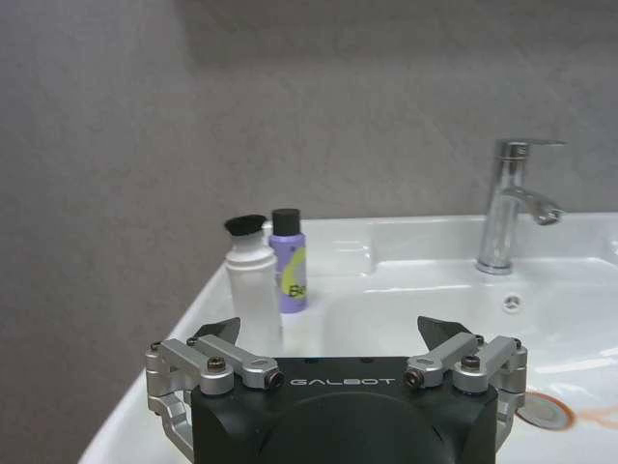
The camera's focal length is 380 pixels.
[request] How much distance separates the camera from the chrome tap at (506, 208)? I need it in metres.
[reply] 0.517 metres from the camera.
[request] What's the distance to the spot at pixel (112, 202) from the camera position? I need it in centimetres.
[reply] Roughly 61.6 centimetres.
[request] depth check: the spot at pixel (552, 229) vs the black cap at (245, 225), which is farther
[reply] Probably the spot at pixel (552, 229).
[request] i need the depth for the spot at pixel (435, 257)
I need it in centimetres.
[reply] About 59.7 centimetres.
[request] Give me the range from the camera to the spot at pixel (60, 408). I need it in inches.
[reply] Depth: 28.7 inches.
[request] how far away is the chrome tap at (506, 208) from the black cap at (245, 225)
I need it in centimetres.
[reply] Around 39.6 centimetres, point to point.
